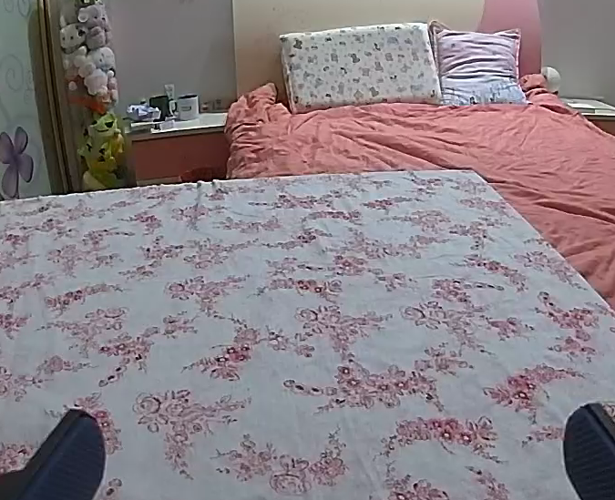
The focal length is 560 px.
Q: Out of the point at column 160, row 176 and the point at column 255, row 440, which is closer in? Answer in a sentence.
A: Measured from the camera, the closer of the point at column 160, row 176 and the point at column 255, row 440 is the point at column 255, row 440.
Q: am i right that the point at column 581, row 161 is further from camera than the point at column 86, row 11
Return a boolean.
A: False
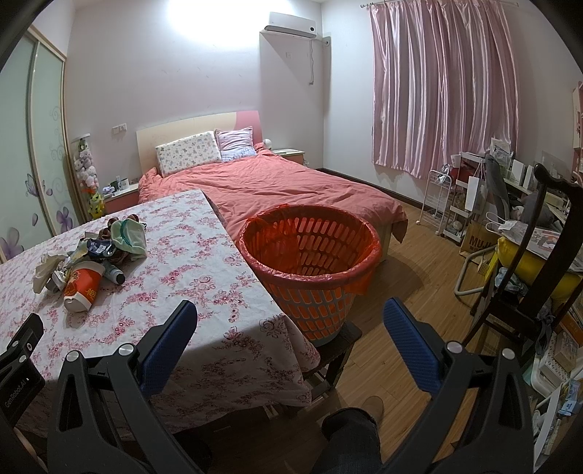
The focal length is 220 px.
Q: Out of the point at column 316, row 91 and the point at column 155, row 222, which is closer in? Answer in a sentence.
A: Measured from the camera, the closer of the point at column 316, row 91 and the point at column 155, row 222 is the point at column 155, row 222.
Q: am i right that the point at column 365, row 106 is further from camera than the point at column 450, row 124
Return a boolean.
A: True
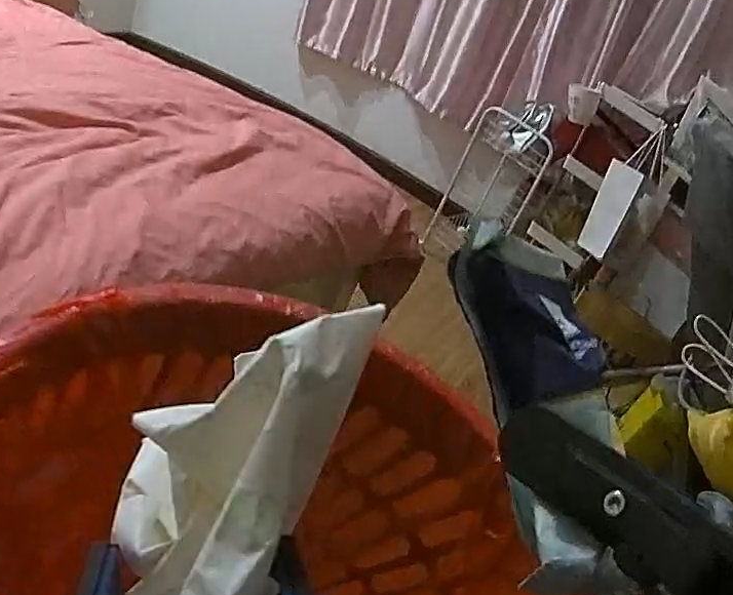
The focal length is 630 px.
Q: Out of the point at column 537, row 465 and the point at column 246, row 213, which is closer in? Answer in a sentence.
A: Measured from the camera, the closer of the point at column 537, row 465 and the point at column 246, row 213 is the point at column 537, row 465.
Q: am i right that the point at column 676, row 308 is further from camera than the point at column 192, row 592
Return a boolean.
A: True
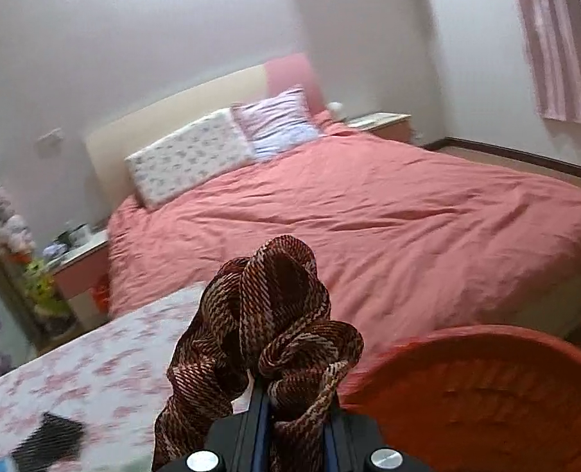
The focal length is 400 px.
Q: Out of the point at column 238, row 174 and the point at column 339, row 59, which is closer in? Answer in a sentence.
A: Measured from the camera, the closer of the point at column 238, row 174 and the point at column 339, row 59 is the point at column 238, row 174.
